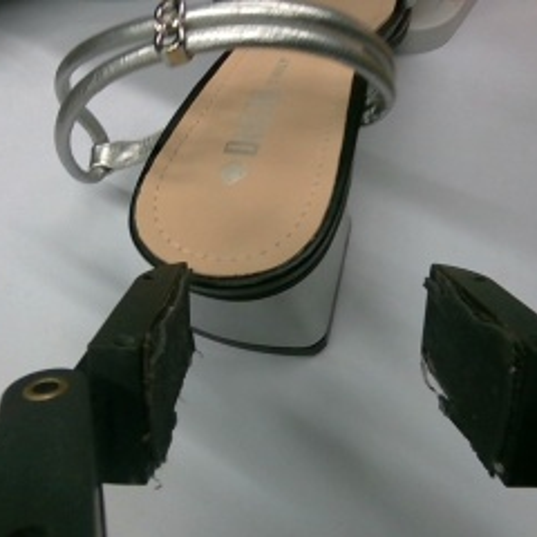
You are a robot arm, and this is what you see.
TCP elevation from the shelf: 45 mm
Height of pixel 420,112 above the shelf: 0 mm
